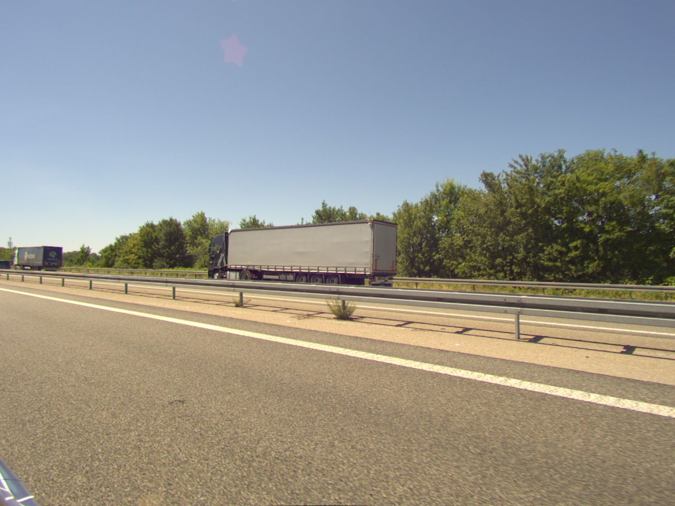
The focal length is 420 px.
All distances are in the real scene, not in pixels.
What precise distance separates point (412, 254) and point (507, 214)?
8.88 meters

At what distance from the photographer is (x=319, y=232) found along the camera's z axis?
2624 centimetres

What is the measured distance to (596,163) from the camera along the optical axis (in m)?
26.4

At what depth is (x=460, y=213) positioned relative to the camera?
32654 mm

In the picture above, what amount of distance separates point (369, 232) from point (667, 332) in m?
16.5

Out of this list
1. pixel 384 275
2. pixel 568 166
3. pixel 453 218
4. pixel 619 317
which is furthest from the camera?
pixel 453 218

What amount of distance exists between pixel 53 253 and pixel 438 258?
58.1 m

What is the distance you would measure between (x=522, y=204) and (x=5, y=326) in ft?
87.7

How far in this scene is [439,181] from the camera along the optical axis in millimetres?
36441

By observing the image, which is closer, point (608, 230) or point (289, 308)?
point (289, 308)

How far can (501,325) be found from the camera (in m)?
8.72

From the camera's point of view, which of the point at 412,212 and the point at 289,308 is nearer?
the point at 289,308

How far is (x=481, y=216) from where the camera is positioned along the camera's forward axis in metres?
31.0

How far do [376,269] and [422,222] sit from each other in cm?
381

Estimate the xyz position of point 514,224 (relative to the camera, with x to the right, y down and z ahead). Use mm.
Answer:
(11556, -1812, 27902)

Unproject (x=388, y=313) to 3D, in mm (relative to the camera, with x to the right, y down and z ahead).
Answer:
(1291, 1507, 10806)

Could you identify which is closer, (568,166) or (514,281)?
(514,281)

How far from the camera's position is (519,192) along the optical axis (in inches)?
1084

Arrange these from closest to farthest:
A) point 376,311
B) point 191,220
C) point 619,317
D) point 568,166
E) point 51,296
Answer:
point 619,317 < point 376,311 < point 51,296 < point 568,166 < point 191,220

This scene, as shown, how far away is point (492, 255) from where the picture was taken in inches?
1165

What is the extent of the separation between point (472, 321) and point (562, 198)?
68.1 ft

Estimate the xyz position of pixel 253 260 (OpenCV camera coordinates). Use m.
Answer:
(-6.09, 0.55, 30.18)

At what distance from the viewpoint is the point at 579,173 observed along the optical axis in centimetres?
2565
